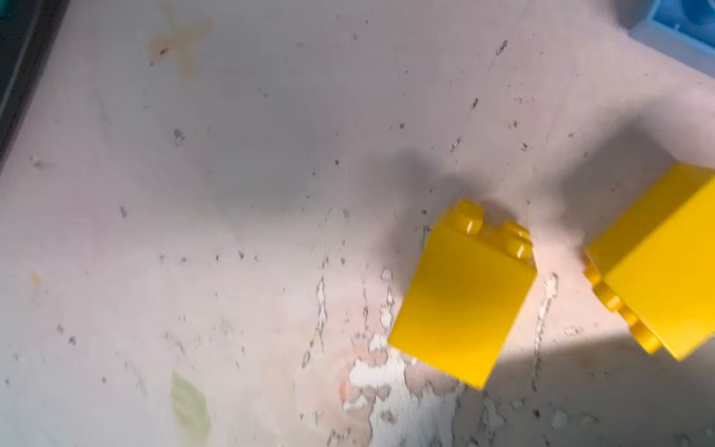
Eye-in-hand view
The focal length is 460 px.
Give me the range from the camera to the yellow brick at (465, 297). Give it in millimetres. It's roughly 127 millimetres from the lens.
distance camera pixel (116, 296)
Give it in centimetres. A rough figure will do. I'd say 20 centimetres.
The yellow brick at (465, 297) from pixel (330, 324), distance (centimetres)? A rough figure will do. Roughly 7 centimetres.
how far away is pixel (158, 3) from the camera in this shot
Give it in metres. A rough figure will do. Depth: 0.17 metres.
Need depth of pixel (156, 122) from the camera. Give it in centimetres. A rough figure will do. Maybe 18 centimetres.
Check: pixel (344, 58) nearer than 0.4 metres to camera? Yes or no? yes
